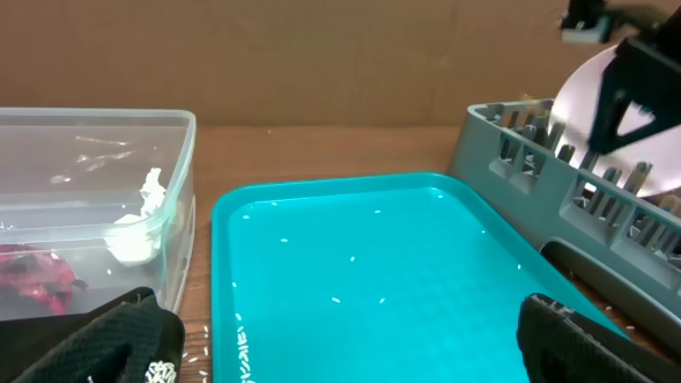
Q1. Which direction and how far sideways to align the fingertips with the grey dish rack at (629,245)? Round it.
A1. 25 centimeters right

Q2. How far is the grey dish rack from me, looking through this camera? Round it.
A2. 32 centimeters

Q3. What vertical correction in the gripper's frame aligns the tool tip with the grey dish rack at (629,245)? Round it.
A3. 12 centimeters down

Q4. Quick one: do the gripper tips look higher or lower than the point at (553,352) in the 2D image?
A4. higher

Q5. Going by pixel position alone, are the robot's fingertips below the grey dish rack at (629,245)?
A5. yes

